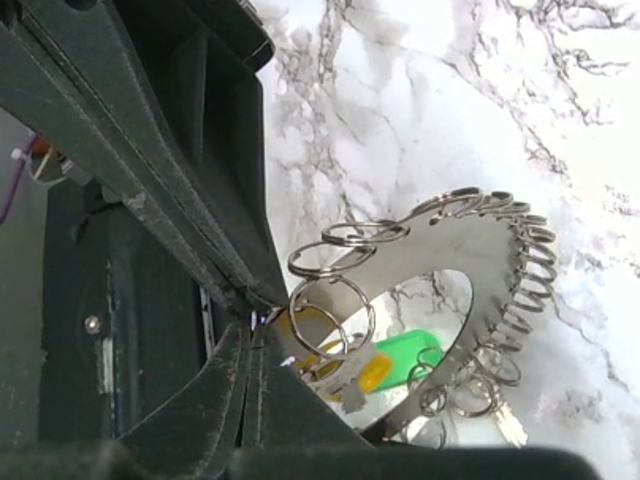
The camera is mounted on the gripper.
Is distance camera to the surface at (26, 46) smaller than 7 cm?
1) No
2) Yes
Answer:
1)
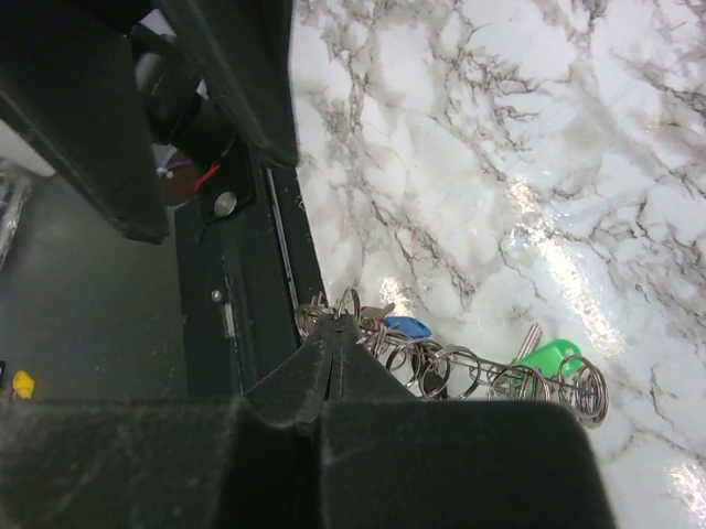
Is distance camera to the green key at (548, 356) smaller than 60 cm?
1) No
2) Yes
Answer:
2)
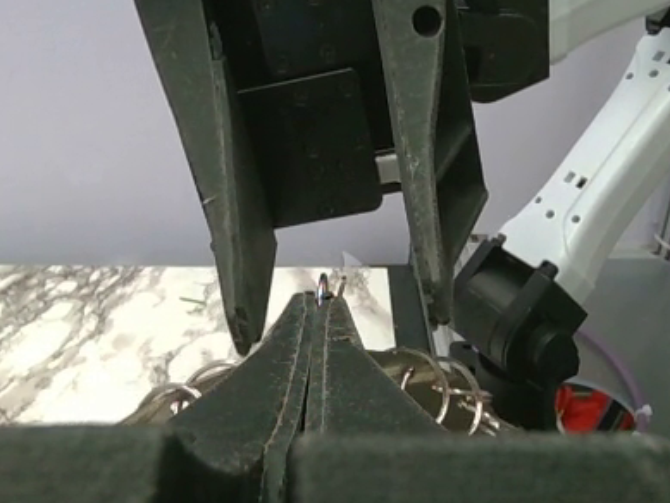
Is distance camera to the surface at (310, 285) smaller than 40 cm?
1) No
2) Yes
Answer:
1)
